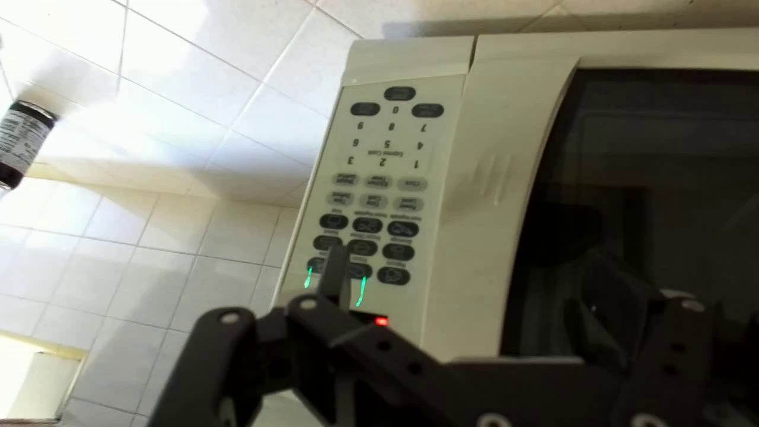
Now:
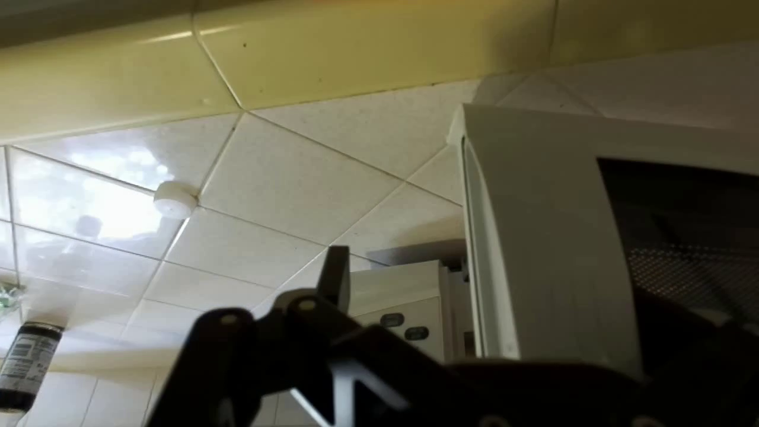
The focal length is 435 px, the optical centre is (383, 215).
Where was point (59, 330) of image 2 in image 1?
[51, 116]
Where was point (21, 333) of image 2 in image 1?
[10, 109]
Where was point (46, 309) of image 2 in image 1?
[32, 80]
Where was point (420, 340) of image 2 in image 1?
[429, 118]
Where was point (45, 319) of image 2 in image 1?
[35, 99]
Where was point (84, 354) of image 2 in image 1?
[85, 160]
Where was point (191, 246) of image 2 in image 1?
out of view
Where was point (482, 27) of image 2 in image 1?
out of view
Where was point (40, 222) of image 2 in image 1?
out of view
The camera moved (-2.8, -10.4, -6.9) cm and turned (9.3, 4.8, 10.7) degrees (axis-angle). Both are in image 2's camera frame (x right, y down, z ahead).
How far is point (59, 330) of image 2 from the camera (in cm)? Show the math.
Match in image 1: (51, 116)
Lens distortion: small
Without the rotation = (51, 116) rotated by (-9.3, -4.8, -10.7) degrees = (-13, 253)
Disparity in y = 253 − 330 = -77 px
Pixels from centre = 253 − 215 = 38 px
Depth = (focal length × move down − pixels from centre × move ahead) ÷ disparity = (435 × (-10.4) − 38 × (-6.9)) ÷ (-77) = (-4524 − (-262.2)) ÷ (-77) = -4261.8 ÷ (-77) = 55.3 cm
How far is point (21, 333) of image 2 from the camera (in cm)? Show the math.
Match in image 1: (10, 109)
Lens distortion: small
Without the rotation = (10, 109) rotated by (-9.3, -4.8, -10.7) degrees = (-60, 254)
Disparity in x = -60 − 21 = -81 px
Pixels from centre = -60 − 383 = -443 px
Depth = (focal length × move right − pixels from centre × move ahead) ÷ disparity = (435 × (-2.8) − (-443) × (-6.9)) ÷ (-81) = (-1218 − 3056.7) ÷ (-81) = -4274.7 ÷ (-81) = 52.8 cm
